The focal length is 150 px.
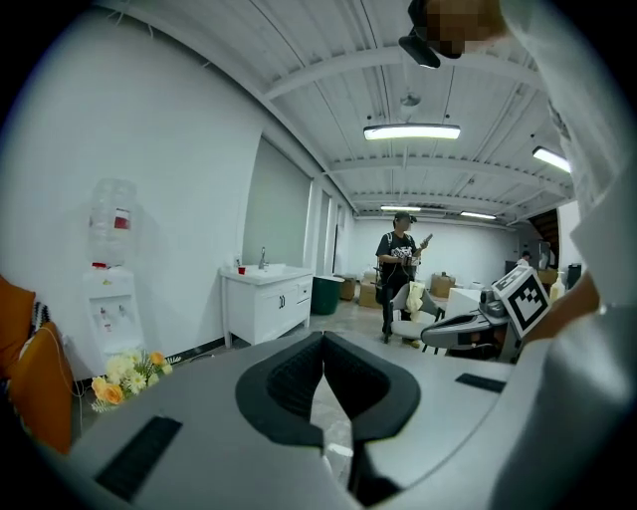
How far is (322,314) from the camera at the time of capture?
240.4cm

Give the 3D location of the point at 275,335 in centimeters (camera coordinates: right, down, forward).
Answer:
(-44.1, 76.5, 130.4)

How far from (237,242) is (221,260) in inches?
9.69

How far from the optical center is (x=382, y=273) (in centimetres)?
175.1

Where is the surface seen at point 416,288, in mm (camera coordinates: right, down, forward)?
(980, 339, 1373)

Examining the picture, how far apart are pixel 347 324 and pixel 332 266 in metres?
2.196

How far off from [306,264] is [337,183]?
6.705ft

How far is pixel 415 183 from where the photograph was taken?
9.965ft

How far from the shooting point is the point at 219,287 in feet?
4.044

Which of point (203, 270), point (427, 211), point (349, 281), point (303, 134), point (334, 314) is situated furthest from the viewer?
point (427, 211)

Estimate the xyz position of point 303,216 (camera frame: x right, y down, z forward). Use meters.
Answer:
(-0.336, -0.722, 2.714)

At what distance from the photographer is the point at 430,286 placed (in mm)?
4139

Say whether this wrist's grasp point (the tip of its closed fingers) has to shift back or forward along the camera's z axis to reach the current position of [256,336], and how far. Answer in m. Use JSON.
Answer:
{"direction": "forward", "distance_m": 0.972}

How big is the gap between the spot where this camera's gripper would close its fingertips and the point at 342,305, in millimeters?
3008

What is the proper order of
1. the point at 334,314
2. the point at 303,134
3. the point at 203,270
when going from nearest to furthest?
the point at 203,270
the point at 303,134
the point at 334,314

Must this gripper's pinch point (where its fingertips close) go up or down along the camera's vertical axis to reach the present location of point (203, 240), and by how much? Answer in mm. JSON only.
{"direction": "up", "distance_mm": 180}

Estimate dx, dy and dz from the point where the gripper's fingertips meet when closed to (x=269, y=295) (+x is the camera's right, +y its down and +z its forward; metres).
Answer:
(-0.451, 0.287, 1.106)

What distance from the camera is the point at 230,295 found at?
1209 mm

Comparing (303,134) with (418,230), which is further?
(418,230)

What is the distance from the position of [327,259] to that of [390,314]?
2.669 m

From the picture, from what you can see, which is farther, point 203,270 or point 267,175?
point 267,175

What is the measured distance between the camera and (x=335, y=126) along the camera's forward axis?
1.782 m

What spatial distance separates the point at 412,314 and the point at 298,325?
4.734 ft

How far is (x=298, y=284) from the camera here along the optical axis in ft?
5.362

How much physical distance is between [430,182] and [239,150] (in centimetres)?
380.0

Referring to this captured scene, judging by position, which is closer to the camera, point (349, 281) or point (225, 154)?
point (225, 154)

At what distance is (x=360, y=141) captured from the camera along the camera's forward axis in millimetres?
2074
